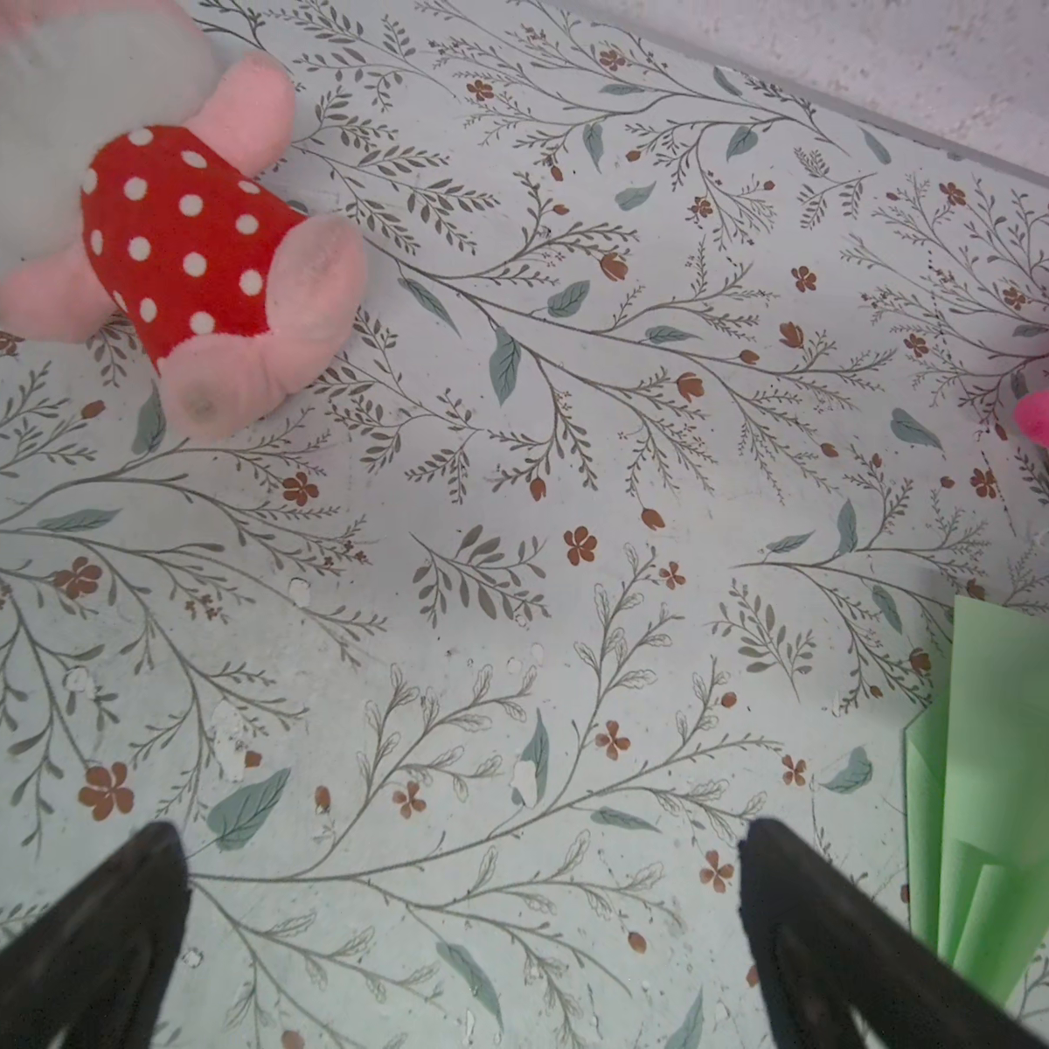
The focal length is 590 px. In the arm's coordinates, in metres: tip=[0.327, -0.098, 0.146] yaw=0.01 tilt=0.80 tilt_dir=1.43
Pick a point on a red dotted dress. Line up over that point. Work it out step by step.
Red dotted dress: pixel (183, 227)
Going straight down, the gripper lands at: (406, 783)
Error right in the picture: about -0.087 m
Error up in the picture: about 0.175 m
Picture right, in the arm's axes = (cos(yaw), sin(yaw)) = (cos(0.01), sin(0.01)) = (1.000, 0.010)
Picture up, in the arm's axes = (-sin(yaw), cos(yaw)) = (-0.010, 1.000)
Move = error right * picture right + error up * picture up = -0.087 * (1.000, 0.010) + 0.175 * (-0.010, 1.000) = (-0.089, 0.174) m
Goal = tip + move = (0.327, -0.098) + (-0.089, 0.174) = (0.238, 0.076) m
Distance to move = sqrt((-0.089)^2 + 0.174^2) = 0.195 m
Already lined up (within 0.02 m)? 0.195 >= 0.02, so no
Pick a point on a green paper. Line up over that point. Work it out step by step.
Green paper: pixel (1017, 774)
Going straight down, the gripper lands at: (406, 783)
Error right in the picture: about 0.263 m
Error up in the picture: about -0.001 m
Picture right, in the arm's axes = (cos(yaw), sin(yaw)) = (cos(0.01), sin(0.01)) = (1.000, 0.010)
Picture up, in the arm's axes = (-sin(yaw), cos(yaw)) = (-0.010, 1.000)
Move = error right * picture right + error up * picture up = 0.263 * (1.000, 0.010) + (-0.001) * (-0.010, 1.000) = (0.263, 0.002) m
Goal = tip + move = (0.327, -0.098) + (0.263, 0.002) = (0.590, -0.096) m
Distance to move = sqrt(0.263^2 + 0.002^2) = 0.263 m
Already lined up (within 0.02 m)? 0.263 >= 0.02, so no
